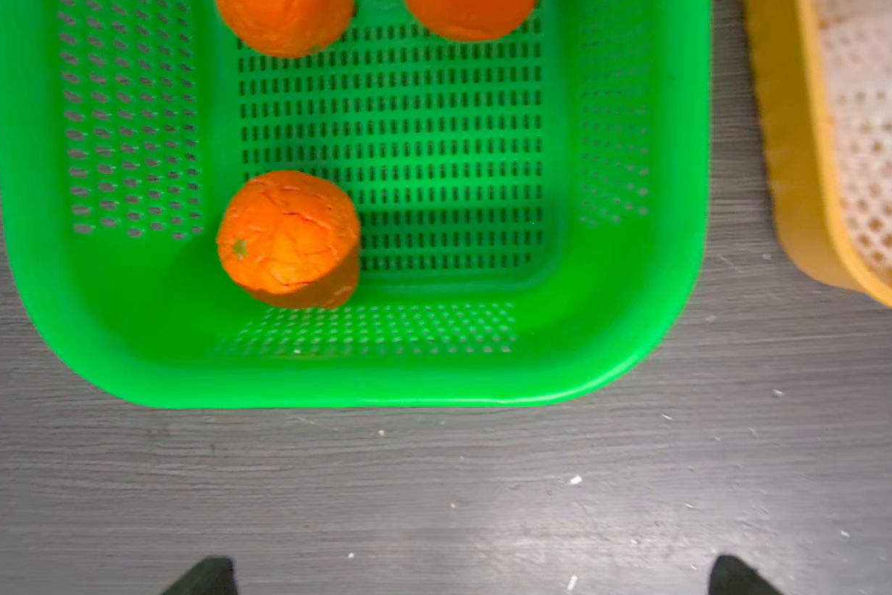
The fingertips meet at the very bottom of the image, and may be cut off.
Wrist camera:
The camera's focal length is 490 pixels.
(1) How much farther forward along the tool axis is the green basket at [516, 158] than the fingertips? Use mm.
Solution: Around 209 millimetres to go.
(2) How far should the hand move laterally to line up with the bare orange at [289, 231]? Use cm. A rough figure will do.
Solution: Close to 7 centimetres to the left.
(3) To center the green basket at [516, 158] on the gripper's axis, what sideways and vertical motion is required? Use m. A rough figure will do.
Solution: Go 0.03 metres to the right and 0.04 metres up.
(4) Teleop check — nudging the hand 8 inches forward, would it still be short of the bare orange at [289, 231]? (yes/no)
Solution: No
